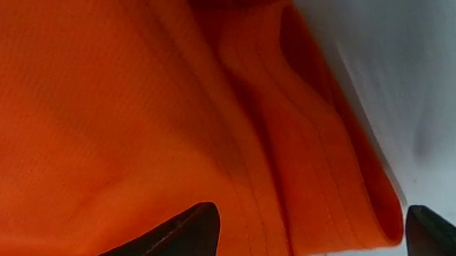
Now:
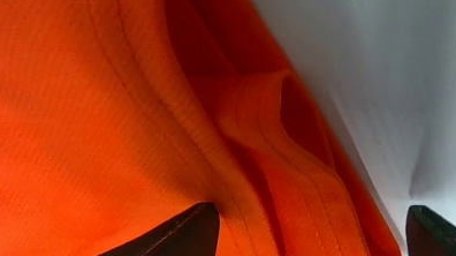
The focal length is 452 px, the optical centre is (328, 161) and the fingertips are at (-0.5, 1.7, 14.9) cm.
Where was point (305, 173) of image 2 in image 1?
[305, 112]
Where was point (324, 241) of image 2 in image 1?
[323, 188]
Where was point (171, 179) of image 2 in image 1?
[172, 120]
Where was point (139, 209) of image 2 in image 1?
[142, 155]
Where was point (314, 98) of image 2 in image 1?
[313, 33]
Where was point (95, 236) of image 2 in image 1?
[98, 187]
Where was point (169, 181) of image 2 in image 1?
[170, 122]
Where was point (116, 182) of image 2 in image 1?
[118, 126]
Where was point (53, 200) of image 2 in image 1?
[56, 147]
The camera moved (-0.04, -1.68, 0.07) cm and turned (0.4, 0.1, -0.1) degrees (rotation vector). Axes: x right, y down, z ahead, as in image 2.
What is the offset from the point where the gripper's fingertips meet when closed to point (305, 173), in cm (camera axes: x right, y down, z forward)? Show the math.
In image 1: (305, 112)
Lens distortion: small
Corrected for the turn = (305, 112) rotated by (-0.4, -0.1, 0.1) degrees = (304, 115)
Parallax in y = 115 − 173 = -58 px
Pixels from centre = 115 − 161 = -46 px
Depth = (focal length × move down − pixels from centre × move ahead) / parallax = (452 × (-1.68) − (-46) × 0.07) / (-58) = (-759.36 − (-3.22)) / (-58) = -756.14 / (-58) = 13.0 cm
Right of the camera = (x − centre x) × depth / focal length = (305 − 328) × 13.0 / 452 = -0.7 cm
Down from the camera = (y − centre y) × depth / focal length = (173 − 161) × 13.0 / 452 = 0.3 cm
From the fingertips = (right, down, depth) − fingertips = (-0.7, 0.3, 13.0) − (-0.5, 1.7, 14.9) = (-0.2, -1.4, -1.9) cm
Is that point where the fingertips would close? no
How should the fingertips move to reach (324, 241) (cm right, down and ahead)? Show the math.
In image 1: (323, 188)
Lens distortion: small
Corrected for the turn = (323, 188) rotated by (-0.4, -0.1, 0.1) degrees = (322, 191)
Parallax in y = 191 − 241 = -50 px
Pixels from centre = 191 − 161 = 30 px
Depth = (focal length × move down − pixels from centre × move ahead) / parallax = (452 × (-1.68) − 30 × 0.07) / (-50) = (-759.36 − 2.1) / (-50) = -761.46 / (-50) = 15.2 cm
Right of the camera = (x − centre x) × depth / focal length = (324 − 328) × 15.2 / 452 = -0.1 cm
Down from the camera = (y − centre y) × depth / focal length = (241 − 161) × 15.2 / 452 = 2.7 cm
From the fingertips = (right, down, depth) − fingertips = (-0.1, 2.7, 15.2) − (-0.5, 1.7, 14.9) = (0.4, 1.0, 0.3) cm
Is that point where the fingertips would close? yes
